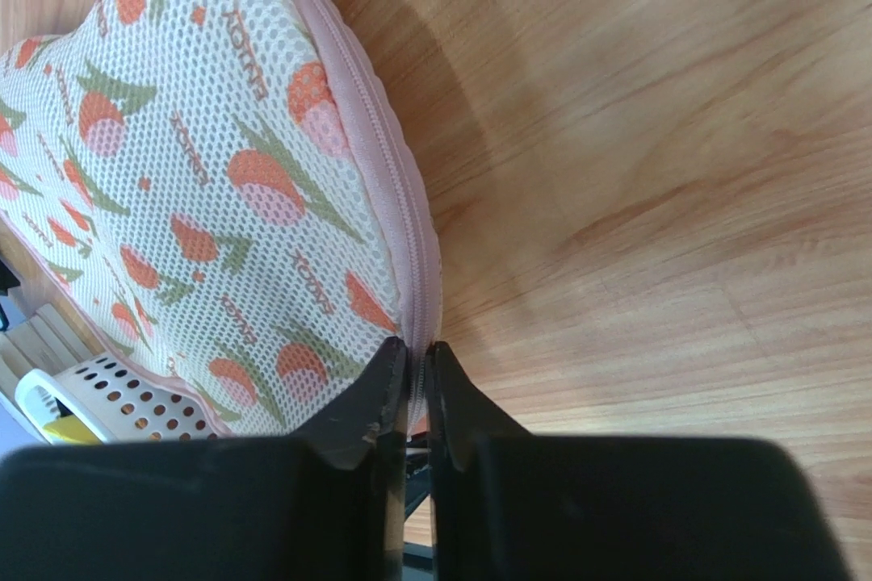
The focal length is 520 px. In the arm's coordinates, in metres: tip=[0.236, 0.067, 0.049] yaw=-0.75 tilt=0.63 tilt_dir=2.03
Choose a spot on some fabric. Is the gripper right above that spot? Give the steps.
Fabric: pixel (158, 148)
Where the gripper would land: (485, 278)
Error right in the picture ≈ -0.105 m
Error up in the picture ≈ 0.036 m
Picture right, in the arm's axes = (cos(yaw), sin(yaw)) = (cos(-0.75), sin(-0.75)) = (0.732, -0.682)
Picture up, in the arm's axes = (-sin(yaw), cos(yaw)) = (0.682, 0.732)
Move = error right × picture right + error up × picture up = -0.105 × (0.732, -0.682) + 0.036 × (0.682, 0.732) = (-0.052, 0.098) m
Target = tip + move = (0.236, 0.067) + (-0.052, 0.098) = (0.184, 0.165) m
Length of the move = √((-0.052)² + 0.098²) = 0.111 m
Lined up (within 0.02 m)? 0.111 ≥ 0.02, so no
